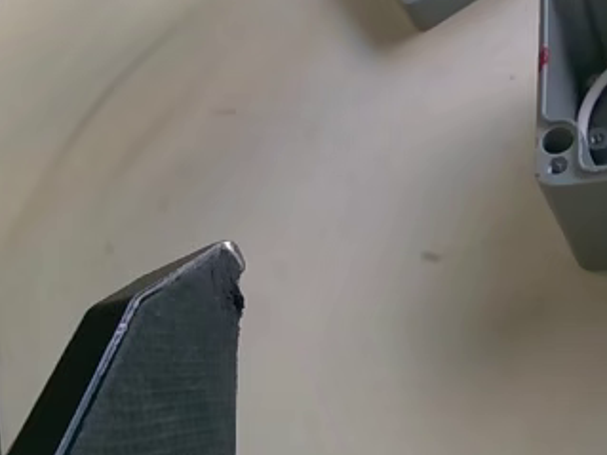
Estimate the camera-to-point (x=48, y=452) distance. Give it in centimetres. 7.2
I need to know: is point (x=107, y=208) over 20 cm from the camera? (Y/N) Y
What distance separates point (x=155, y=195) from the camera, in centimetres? 30.4
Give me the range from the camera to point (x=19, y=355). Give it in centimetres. 29.3
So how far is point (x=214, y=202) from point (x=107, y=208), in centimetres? 5.5
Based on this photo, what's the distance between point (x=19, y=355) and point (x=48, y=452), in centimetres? 23.6
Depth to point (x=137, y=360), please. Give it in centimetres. 8.4
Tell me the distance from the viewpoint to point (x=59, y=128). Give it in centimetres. 36.2
